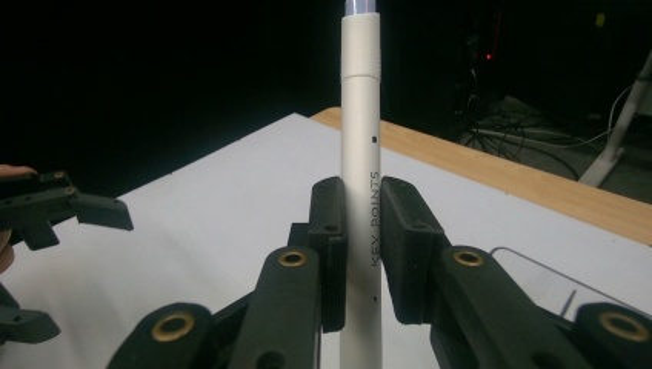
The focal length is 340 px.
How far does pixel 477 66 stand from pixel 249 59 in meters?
1.372

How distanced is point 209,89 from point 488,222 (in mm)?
827

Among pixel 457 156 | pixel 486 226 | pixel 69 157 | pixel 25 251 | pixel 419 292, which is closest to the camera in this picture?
pixel 419 292

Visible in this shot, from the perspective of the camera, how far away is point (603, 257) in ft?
1.006

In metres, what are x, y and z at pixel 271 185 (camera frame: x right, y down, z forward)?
(-0.074, 0.001, 0.452)

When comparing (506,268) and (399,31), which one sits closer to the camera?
(506,268)

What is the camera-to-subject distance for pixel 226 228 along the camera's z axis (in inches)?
15.37

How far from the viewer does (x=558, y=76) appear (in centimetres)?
162.9

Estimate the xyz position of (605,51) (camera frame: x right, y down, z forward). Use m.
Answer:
(1.185, -0.565, 1.410)

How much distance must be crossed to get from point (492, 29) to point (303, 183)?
185.3 centimetres

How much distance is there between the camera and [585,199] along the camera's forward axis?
1.296 feet

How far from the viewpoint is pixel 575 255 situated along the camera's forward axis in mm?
312

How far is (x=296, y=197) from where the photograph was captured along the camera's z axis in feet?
1.393

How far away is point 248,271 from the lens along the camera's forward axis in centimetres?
33.6

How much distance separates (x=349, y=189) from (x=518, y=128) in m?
2.080

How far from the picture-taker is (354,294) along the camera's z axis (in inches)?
3.63

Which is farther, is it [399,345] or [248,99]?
[248,99]

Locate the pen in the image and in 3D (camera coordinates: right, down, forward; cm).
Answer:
[362, 93], at (1.0, -2.4, 9.0)
